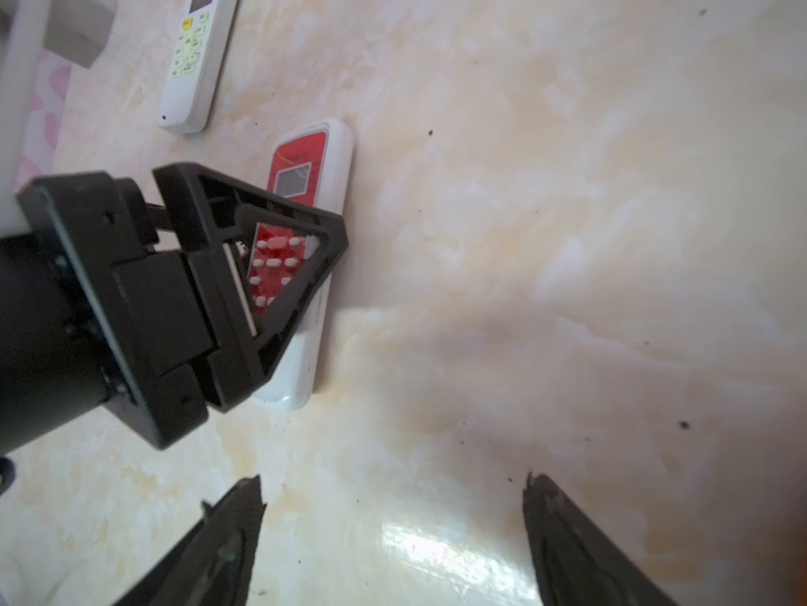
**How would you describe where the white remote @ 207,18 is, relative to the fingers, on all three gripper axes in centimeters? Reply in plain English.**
13.1cm to the left, 15.1cm up and 25.6cm forward to reach the white remote @ 207,18.

